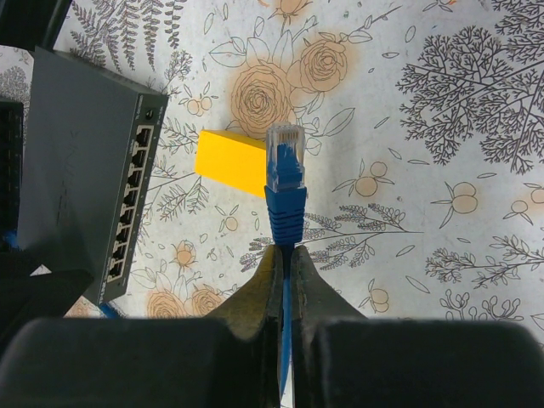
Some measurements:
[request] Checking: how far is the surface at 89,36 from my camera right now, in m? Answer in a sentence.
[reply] The distance from the camera to the surface at 89,36 comes out to 0.266 m.
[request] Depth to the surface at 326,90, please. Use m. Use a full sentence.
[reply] The distance between the lens and the surface at 326,90 is 0.192 m.
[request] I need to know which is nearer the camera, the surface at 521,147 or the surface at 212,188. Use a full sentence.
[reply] Of the surface at 521,147 and the surface at 212,188, the lower depth value goes to the surface at 521,147.
